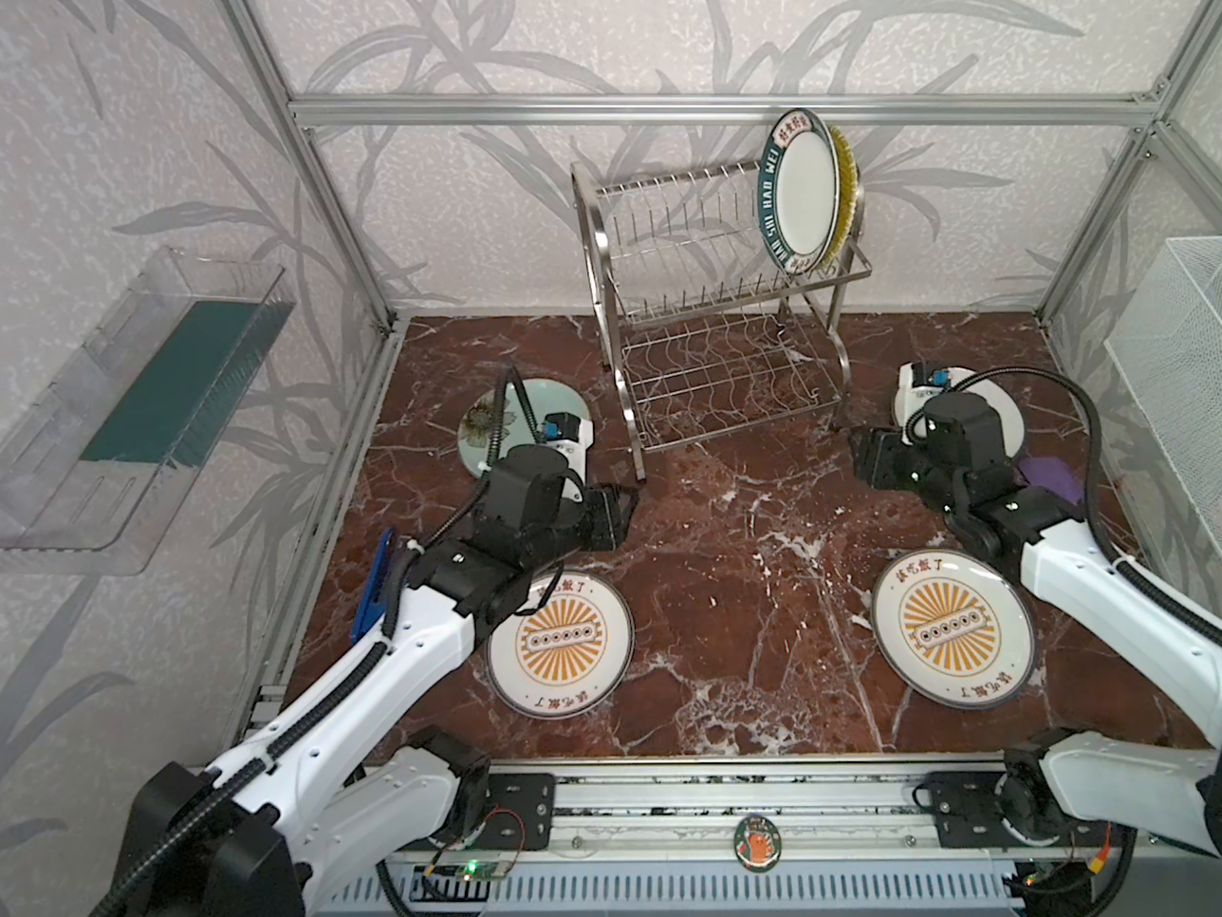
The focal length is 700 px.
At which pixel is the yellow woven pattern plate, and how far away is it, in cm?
(852, 205), 80.8 cm
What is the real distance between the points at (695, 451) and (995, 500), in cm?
51.0
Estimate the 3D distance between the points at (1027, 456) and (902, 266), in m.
0.386
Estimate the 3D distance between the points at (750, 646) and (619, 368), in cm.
39.7
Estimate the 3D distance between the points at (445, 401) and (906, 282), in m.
0.818
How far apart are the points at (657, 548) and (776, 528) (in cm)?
16.7
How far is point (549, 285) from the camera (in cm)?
124.1
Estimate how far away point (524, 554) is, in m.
0.631
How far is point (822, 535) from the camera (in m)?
0.969
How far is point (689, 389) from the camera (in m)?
1.070
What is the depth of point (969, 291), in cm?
126.8
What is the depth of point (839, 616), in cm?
89.4
